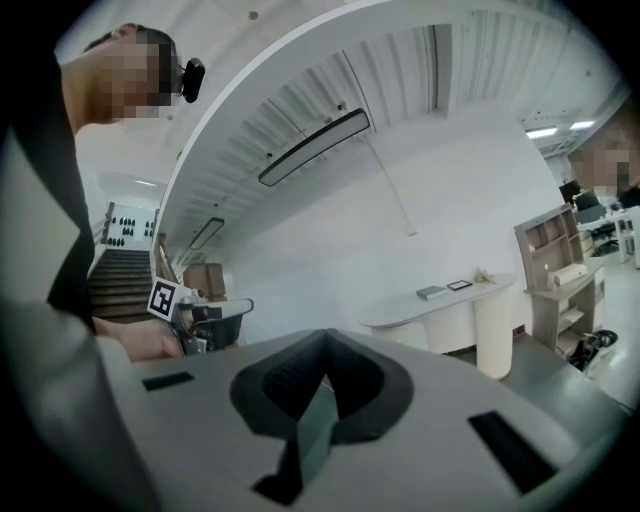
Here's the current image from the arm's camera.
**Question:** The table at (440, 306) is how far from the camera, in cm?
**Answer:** 76.9

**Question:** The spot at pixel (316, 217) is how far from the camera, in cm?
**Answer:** 185.6

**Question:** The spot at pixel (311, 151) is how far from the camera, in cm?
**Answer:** 125.0

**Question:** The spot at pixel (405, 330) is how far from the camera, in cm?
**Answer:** 84.7

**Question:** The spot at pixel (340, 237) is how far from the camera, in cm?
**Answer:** 168.9

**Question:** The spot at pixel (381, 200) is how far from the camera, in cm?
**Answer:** 148.4

